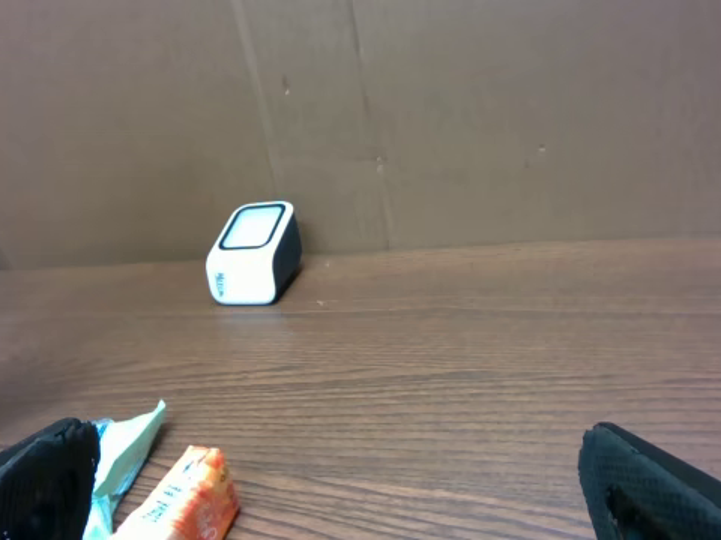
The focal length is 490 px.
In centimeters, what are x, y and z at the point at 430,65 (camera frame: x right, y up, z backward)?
(7.8, 22.9, -54.3)

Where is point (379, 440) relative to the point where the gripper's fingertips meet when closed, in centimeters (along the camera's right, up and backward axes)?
(1.6, -8.7, -25.3)

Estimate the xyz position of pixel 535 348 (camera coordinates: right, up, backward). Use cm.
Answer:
(14.7, -6.6, -41.2)

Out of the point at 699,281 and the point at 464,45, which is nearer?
the point at 699,281

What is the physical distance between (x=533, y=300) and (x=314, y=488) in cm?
28.1

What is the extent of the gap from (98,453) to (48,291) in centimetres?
77.6

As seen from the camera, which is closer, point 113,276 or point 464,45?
point 464,45

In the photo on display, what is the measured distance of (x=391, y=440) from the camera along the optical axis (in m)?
0.346

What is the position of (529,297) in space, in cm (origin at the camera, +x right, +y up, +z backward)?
(16.7, -2.7, -48.6)

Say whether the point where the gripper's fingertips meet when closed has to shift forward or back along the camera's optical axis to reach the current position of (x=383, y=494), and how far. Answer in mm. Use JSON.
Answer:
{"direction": "forward", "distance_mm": 212}

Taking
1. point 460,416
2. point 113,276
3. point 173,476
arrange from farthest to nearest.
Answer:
point 113,276
point 460,416
point 173,476

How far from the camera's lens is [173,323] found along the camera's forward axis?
57.1 cm

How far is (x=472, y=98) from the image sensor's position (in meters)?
0.546

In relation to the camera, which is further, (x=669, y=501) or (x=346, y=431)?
(x=346, y=431)

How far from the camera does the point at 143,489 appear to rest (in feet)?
1.121

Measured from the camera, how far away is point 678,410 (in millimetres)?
327

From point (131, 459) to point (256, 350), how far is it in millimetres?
161

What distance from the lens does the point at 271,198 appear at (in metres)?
0.677

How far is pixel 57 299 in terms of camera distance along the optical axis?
2.300ft

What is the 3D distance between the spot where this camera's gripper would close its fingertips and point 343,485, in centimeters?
24.7

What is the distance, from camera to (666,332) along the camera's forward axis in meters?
0.401

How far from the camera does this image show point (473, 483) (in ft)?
0.993

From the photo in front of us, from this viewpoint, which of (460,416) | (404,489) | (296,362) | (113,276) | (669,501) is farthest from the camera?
(113,276)

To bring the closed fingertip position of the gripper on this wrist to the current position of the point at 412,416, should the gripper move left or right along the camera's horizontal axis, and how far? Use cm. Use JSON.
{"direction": "right", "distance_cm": 4.1}

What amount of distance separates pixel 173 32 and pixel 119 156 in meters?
0.214

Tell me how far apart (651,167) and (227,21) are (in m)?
0.513

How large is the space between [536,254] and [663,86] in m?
0.209
